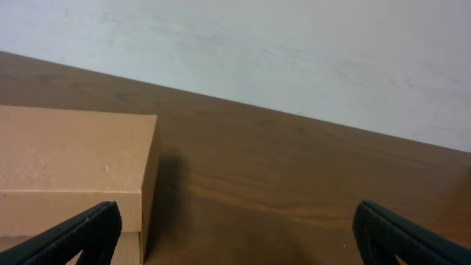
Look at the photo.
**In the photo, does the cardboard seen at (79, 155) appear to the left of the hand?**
yes

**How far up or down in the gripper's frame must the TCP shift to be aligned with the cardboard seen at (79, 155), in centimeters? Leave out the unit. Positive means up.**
-3

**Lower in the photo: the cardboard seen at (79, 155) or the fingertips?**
the fingertips

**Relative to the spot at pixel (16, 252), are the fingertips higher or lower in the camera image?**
higher

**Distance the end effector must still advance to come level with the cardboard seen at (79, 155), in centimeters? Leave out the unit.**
11

